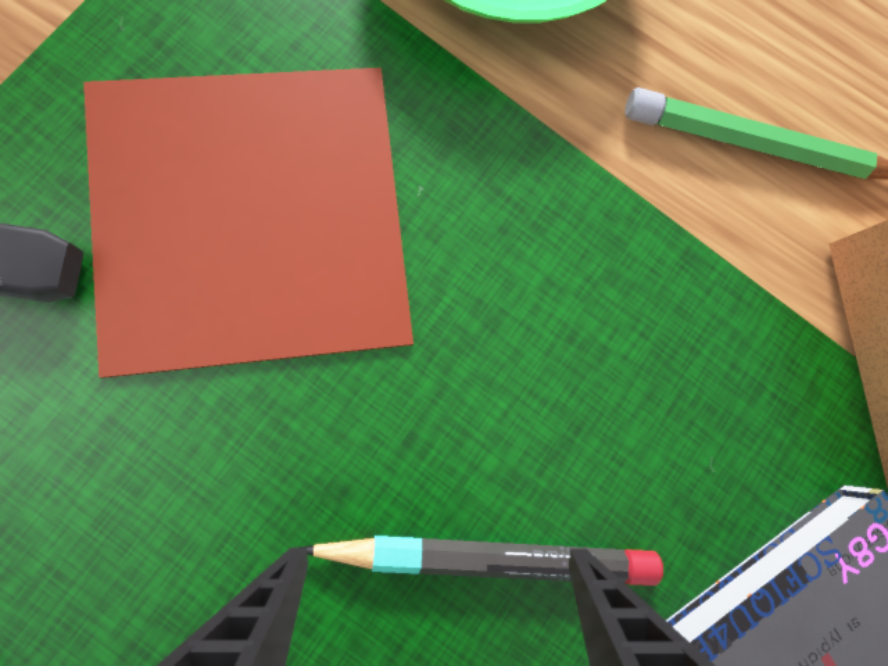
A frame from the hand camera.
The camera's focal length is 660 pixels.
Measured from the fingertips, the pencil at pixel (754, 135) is 0.17 m away.
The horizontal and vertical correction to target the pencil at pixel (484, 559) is 0.01 m right and 0.03 m down.
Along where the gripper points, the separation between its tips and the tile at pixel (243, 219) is 0.08 m.
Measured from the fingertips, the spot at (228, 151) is 0.13 m away.
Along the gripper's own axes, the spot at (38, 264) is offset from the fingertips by 0.10 m left, 0.04 m up and 0.06 m forward.
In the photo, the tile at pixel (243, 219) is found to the left of the gripper.
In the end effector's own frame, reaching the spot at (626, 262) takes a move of 0.06 m right, 0.04 m up and 0.09 m forward.
